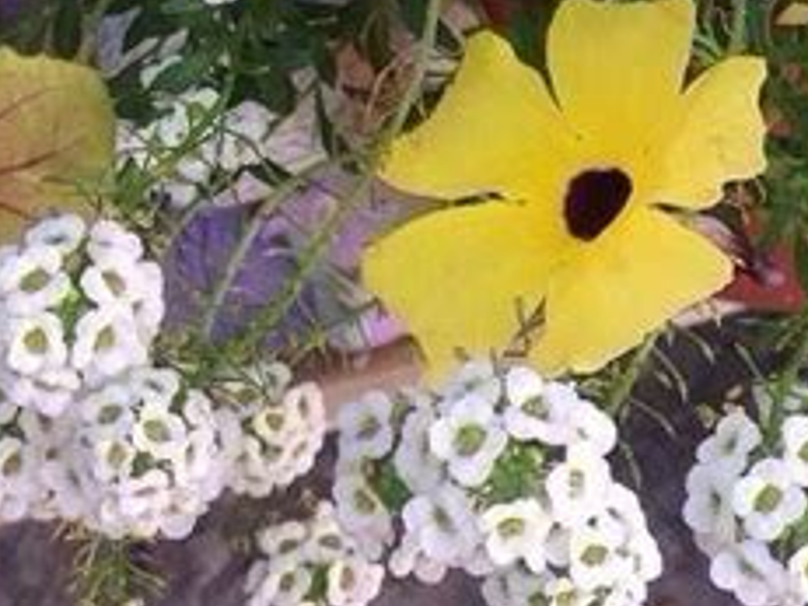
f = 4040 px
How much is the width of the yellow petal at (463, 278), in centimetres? 1.7 centimetres
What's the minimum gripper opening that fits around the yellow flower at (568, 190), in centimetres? 5.0 centimetres
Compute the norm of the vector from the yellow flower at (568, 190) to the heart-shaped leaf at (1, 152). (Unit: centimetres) 6.7 centimetres
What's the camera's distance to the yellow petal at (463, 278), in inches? 18.4 inches
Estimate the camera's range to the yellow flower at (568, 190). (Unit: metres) 0.469 metres
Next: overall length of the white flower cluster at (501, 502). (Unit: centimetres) 3.7 centimetres
